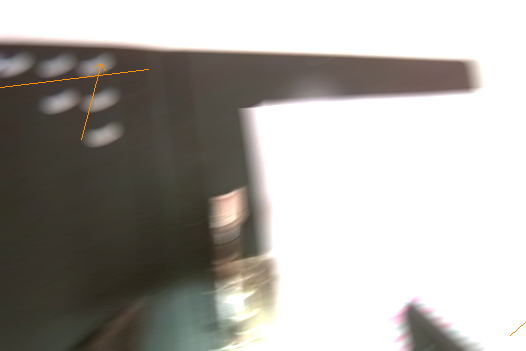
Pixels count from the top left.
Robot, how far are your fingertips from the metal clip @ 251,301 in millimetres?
41 millimetres
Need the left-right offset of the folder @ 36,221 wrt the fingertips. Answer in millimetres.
95 millimetres left
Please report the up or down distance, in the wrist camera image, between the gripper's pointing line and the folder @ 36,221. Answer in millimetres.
21 millimetres up
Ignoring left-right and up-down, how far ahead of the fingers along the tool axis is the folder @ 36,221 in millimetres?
26 millimetres
